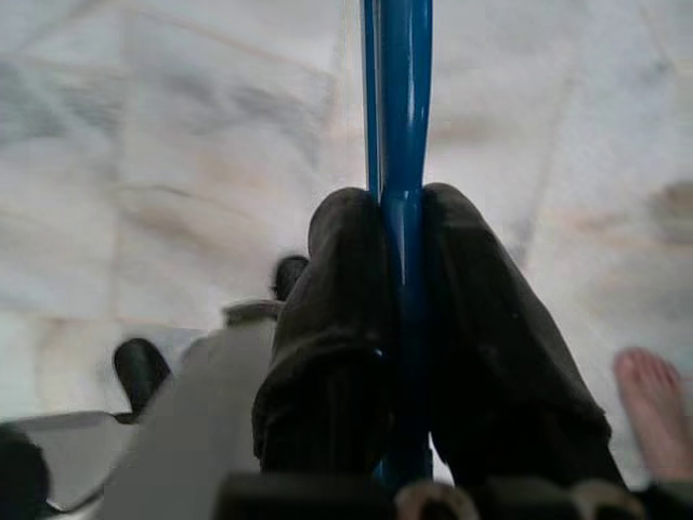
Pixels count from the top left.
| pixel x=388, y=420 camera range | 6.9 cm |
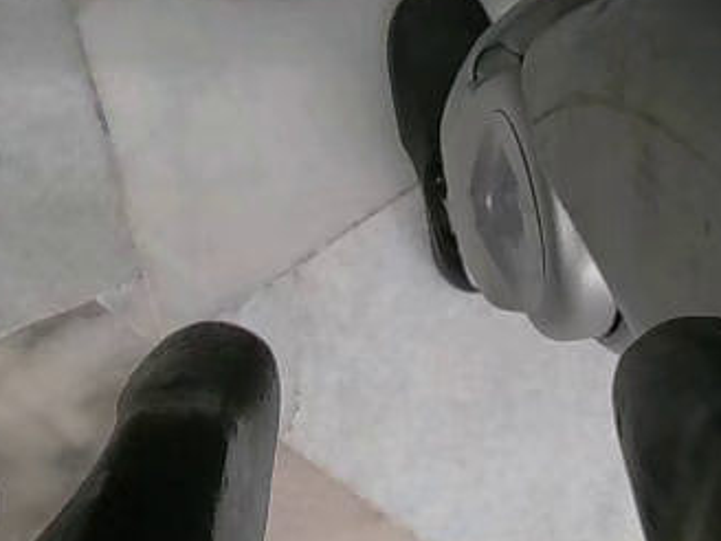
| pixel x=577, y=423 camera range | 61.6 cm |
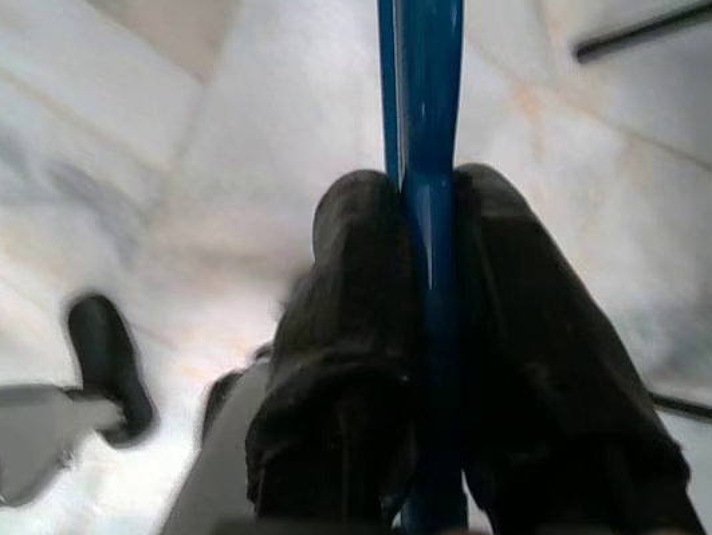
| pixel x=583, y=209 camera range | 68.6 cm |
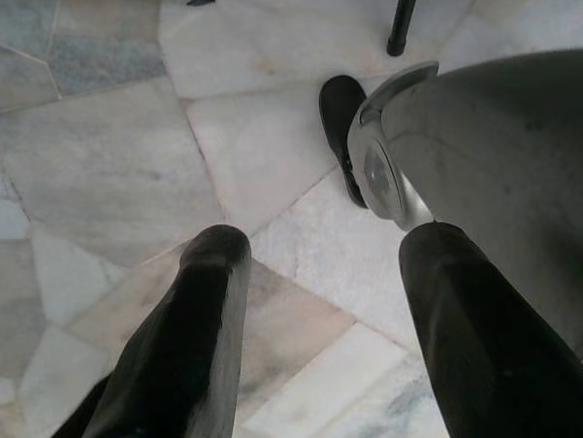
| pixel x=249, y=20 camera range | 55.3 cm |
